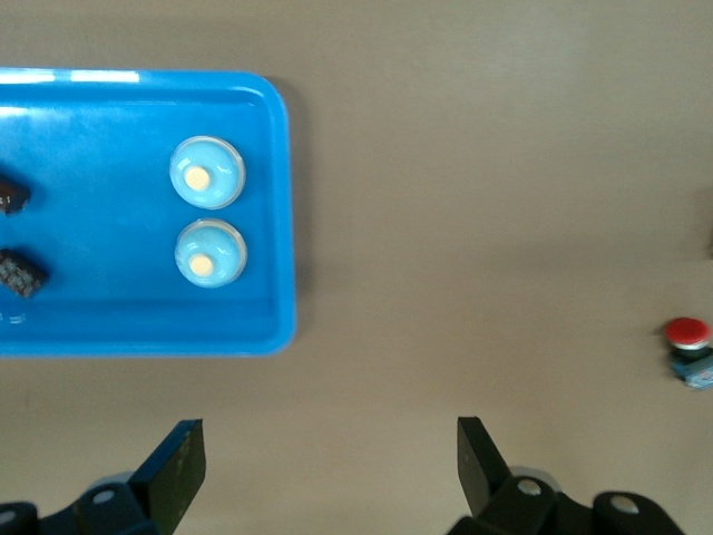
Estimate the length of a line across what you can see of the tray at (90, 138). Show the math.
True span ≈ 26.6 cm
Edge pixels: (147, 71), (147, 354)
Span in pixels = 354 - 71 = 283 px
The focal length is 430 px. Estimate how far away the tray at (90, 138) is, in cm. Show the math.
Depth = focal length * true span / span in pixels = 430 * 26.6 / 283 = 40.4 cm
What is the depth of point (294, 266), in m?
0.44
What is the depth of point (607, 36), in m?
0.37
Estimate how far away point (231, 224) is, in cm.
42.2
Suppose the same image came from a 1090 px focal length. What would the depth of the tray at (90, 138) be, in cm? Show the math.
Depth = focal length * true span / span in pixels = 1090 * 26.6 / 283 = 102.5 cm
